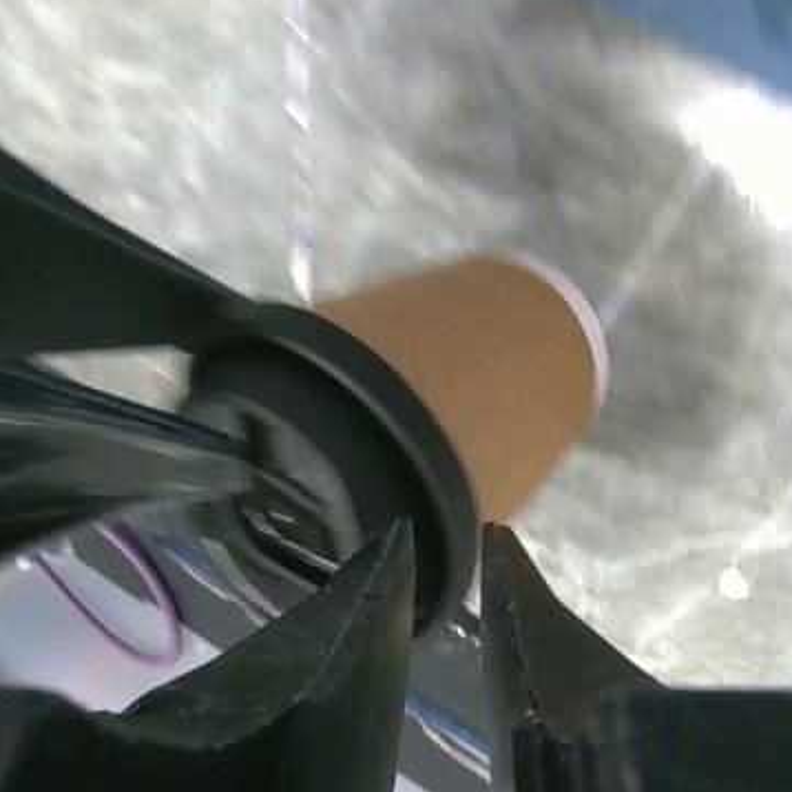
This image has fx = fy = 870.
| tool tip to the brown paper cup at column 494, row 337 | 7.5 cm |
